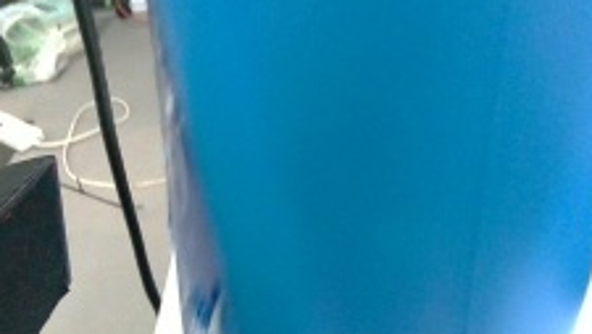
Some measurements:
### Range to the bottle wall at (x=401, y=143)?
66 mm

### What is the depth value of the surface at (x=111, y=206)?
1420 mm

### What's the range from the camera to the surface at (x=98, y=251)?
1292 mm

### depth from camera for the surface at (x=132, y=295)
1188 mm

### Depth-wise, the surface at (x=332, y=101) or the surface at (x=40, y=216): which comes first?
the surface at (x=332, y=101)

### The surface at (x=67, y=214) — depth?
1400 mm

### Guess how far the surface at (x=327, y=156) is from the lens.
66 mm

